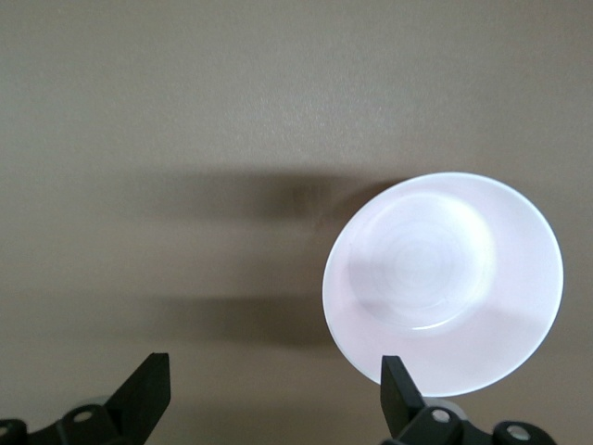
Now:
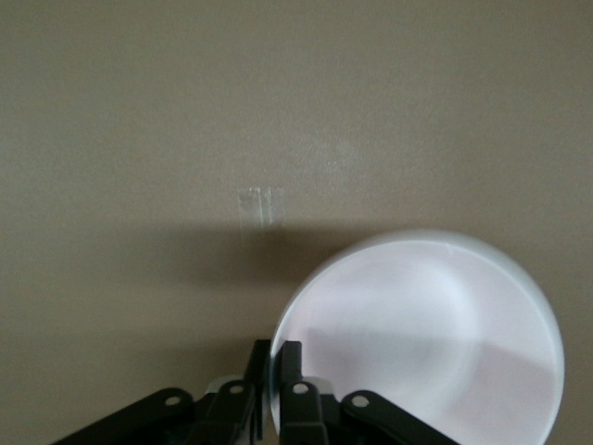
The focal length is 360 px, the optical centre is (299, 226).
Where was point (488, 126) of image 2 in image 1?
[514, 132]
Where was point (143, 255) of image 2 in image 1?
[211, 241]
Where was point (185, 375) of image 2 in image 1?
[247, 336]
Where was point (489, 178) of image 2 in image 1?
[511, 178]
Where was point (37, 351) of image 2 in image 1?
[126, 317]
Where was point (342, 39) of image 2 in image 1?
[388, 51]
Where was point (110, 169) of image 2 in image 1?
[181, 168]
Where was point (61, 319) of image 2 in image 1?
[144, 292]
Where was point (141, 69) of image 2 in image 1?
[206, 78]
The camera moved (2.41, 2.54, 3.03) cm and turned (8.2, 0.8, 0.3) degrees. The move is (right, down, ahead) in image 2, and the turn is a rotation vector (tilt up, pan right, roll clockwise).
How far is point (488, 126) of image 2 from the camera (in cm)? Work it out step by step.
Same point in image 1: (514, 132)
Lens distortion: small
Without the rotation = (514, 132) rotated by (-8.2, -0.8, -0.3) degrees = (501, 185)
Shift in y = 185 - 126 = 59 px
Pixels from centre = 185 - 226 = -41 px
Depth = (focal length * move down - pixels from centre * move ahead) / shift = (360 * 2.54 - (-41) * 3.03) / 59 = (914.4 - (-124.23)) / 59 = 1038.63 / 59 = 17.6 cm
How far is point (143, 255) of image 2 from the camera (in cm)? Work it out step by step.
Same point in image 1: (211, 241)
Lens distortion: small
Without the rotation = (211, 241) rotated by (-8.2, -0.8, -0.3) degrees = (204, 294)
Shift in x = 204 - 143 = 61 px
Pixels from centre = 204 - 299 = -95 px
Depth = (focal length * move right - pixels from centre * move ahead) / shift = (360 * 2.41 - (-95) * 3.03) / 61 = (867.6 - (-287.85)) / 61 = 1155.45 / 61 = 18.9 cm
